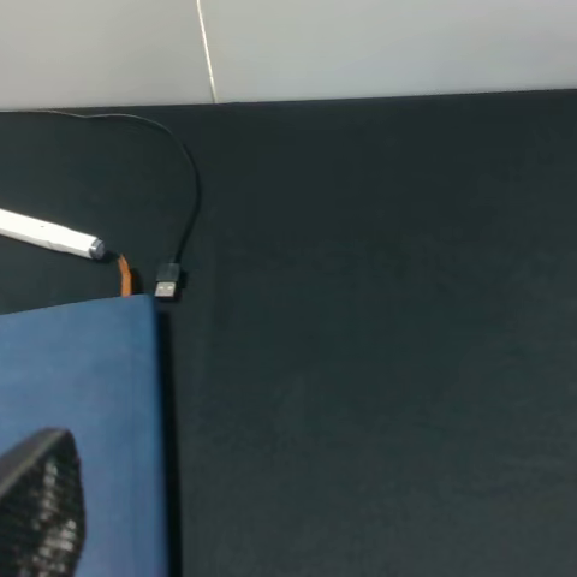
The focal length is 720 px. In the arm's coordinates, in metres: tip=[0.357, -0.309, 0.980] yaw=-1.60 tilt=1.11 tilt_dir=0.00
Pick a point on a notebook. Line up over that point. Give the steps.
Notebook: at (46, 397)
Going straight down, the gripper lands: below the picture
Error right in the picture ≈ -0.170 m
Error up in the picture ≈ 0.160 m
Picture right, in the arm's axes = (cos(yaw), sin(yaw)) = (cos(-1.60), sin(-1.60)) = (-0.029, -1.000)
Picture up, in the arm's axes = (-sin(yaw), cos(yaw)) = (1.000, -0.029)
Move = error right × picture right + error up × picture up = -0.170 × (-0.029, -1.000) + 0.160 × (1.000, -0.029) = (0.165, 0.165) m
New position = tip + move = (0.357, -0.309) + (0.165, 0.165) = (0.522, -0.144) m
Distance to move = √(0.165² + 0.165²) = 0.233 m
Lined up before moving (within 0.02 m)? 0.233 ≥ 0.02, so no
